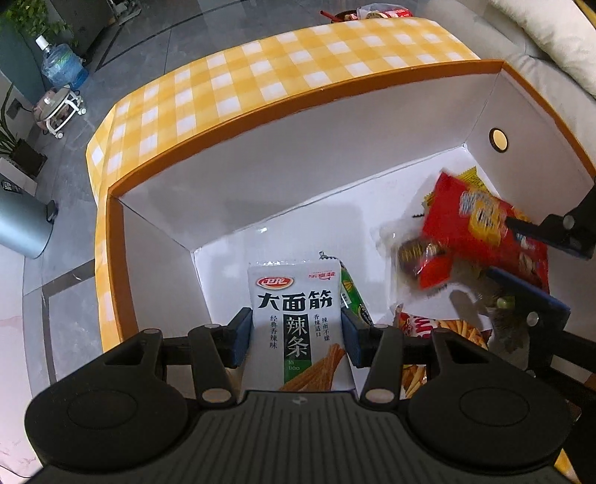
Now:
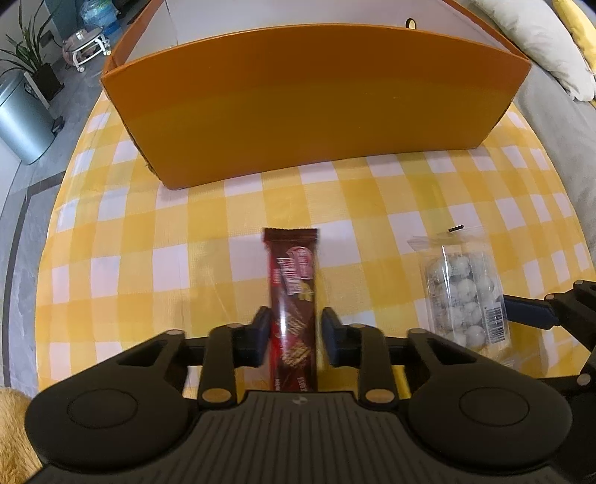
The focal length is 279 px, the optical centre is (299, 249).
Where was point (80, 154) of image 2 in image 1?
hidden
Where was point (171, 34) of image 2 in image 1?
[163, 248]
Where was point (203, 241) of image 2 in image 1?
out of view
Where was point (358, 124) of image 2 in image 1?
hidden
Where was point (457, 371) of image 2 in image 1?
on the gripper
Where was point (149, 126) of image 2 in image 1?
out of view
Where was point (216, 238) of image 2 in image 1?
out of view
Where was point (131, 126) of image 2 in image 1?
out of view
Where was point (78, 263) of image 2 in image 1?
out of view
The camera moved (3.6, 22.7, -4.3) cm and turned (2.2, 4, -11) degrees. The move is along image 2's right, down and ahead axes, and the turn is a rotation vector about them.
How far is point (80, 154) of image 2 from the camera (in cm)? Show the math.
Same point in image 1: hidden, so can't triangulate
Depth by eye: about 21.4 cm
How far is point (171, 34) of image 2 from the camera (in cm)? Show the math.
Same point in image 1: (163, 248)
Lens distortion: too large to triangulate
Depth by eye: about 21.5 cm
